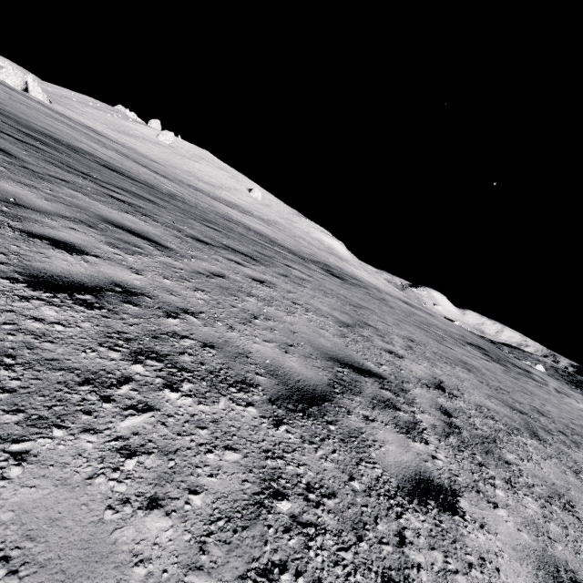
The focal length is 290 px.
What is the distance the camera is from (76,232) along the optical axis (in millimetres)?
3600

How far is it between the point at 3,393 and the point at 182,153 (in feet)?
257

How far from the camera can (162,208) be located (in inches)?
376

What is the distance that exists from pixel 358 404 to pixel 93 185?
26.1 feet

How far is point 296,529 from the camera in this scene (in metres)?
1.39

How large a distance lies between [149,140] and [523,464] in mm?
76675

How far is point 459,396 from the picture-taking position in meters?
5.50

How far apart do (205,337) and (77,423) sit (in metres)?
1.40

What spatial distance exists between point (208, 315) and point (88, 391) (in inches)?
67.7

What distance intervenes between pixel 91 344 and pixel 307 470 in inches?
62.1

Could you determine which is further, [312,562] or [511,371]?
[511,371]

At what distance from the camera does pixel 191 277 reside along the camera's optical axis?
4.22 metres

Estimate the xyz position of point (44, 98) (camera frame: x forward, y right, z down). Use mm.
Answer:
(44969, -38153, -29722)

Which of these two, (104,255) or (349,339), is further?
(349,339)

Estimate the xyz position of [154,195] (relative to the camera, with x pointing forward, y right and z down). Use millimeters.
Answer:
(11914, -5603, -3928)

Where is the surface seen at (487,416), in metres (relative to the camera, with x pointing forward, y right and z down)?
(5.15, 3.47, 2.21)

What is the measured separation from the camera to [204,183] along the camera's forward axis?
185 ft

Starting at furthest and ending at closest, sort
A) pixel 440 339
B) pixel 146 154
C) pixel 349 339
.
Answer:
pixel 146 154, pixel 440 339, pixel 349 339

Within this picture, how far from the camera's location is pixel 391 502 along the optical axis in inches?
74.2

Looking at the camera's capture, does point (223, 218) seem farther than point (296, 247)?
No

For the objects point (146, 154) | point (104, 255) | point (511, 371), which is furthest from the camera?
point (146, 154)

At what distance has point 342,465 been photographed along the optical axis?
6.51 ft

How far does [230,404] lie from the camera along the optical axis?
6.58 feet
